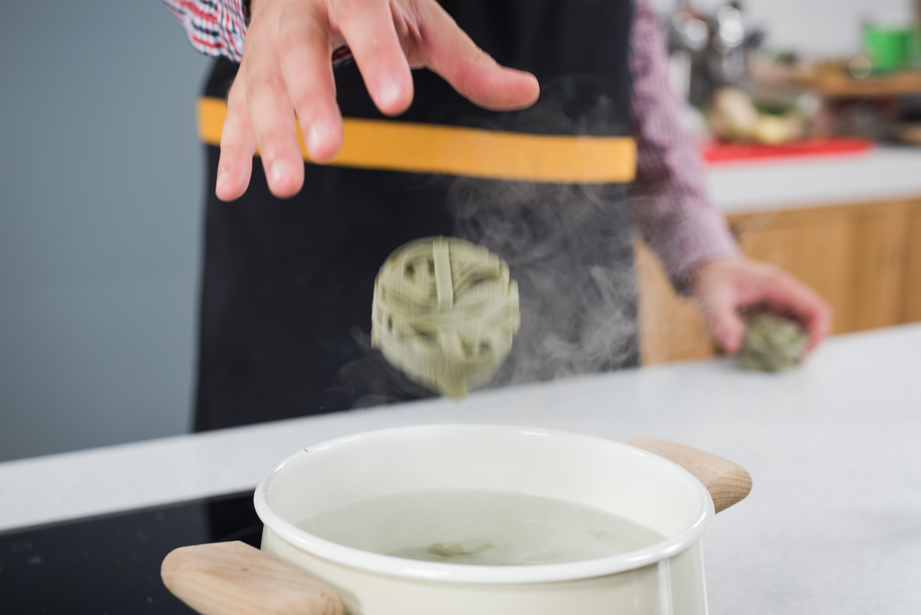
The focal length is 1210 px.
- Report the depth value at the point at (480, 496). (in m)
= 0.631
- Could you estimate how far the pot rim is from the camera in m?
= 0.511
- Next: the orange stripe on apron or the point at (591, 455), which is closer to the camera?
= point at (591, 455)
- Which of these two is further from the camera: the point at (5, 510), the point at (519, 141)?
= point at (519, 141)
